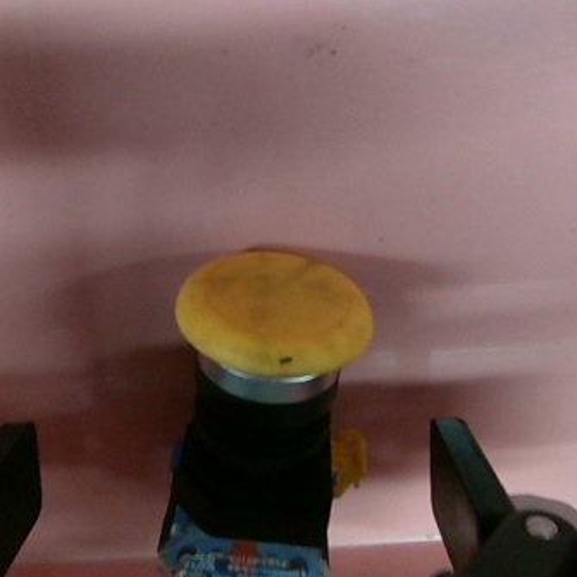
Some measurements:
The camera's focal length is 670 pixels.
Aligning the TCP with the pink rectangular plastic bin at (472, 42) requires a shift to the right.
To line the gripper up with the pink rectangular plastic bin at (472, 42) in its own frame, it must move nine centimetres up.
